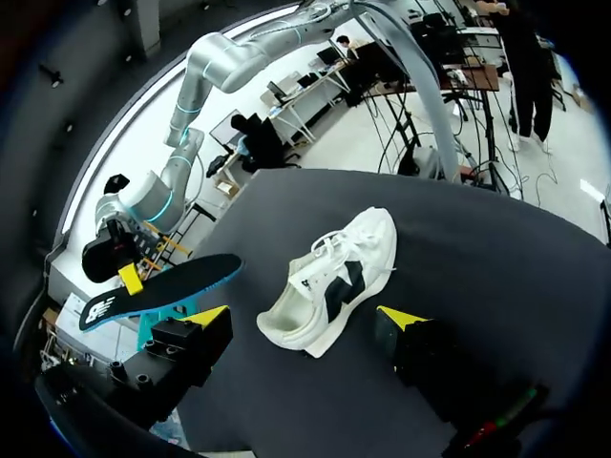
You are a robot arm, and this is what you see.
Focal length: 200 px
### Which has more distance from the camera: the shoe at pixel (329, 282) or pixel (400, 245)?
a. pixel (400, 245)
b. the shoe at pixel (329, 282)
a.

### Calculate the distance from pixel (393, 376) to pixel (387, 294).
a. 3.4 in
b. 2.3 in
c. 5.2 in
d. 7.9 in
c.

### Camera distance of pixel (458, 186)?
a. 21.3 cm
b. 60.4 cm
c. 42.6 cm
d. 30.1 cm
d.

